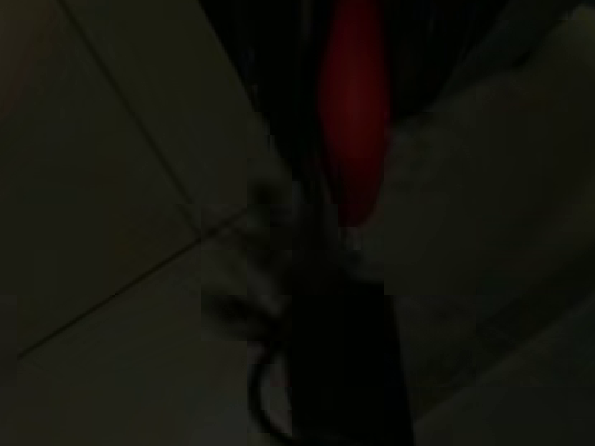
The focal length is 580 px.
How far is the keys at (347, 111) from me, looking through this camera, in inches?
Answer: approx. 3.2 in
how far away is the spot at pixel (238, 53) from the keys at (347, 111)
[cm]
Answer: approx. 1.7 cm
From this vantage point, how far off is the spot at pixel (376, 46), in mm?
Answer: approx. 81 mm
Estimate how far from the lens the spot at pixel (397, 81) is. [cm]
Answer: approx. 8.1 cm
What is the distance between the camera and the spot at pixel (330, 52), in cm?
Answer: approx. 8.0 cm
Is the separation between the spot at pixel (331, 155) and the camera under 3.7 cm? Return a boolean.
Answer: false
